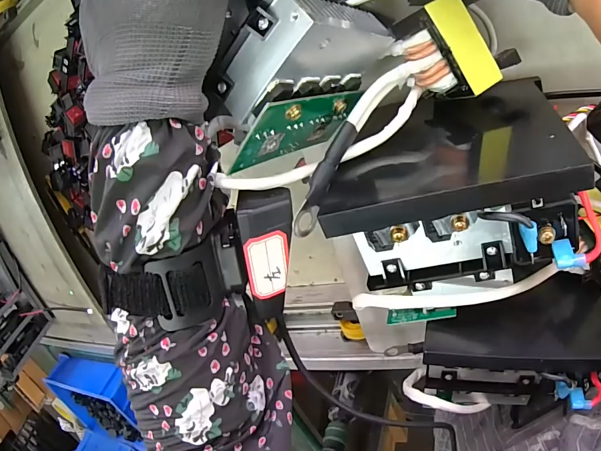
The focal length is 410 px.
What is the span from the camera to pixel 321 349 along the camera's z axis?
500mm

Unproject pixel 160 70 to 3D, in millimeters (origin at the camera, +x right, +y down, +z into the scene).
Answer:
(-61, -61, 153)

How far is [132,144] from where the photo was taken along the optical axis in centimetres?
15.6

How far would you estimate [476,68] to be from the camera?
0.213 m

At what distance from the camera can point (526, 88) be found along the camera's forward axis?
24.7cm

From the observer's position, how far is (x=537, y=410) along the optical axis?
1.009 feet

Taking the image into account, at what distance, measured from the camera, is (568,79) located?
23.7cm

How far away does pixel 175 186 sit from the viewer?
171 mm

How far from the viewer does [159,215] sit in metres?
0.170

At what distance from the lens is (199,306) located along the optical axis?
19.2 cm

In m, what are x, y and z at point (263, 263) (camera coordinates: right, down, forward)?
(-0.020, 0.019, 0.215)
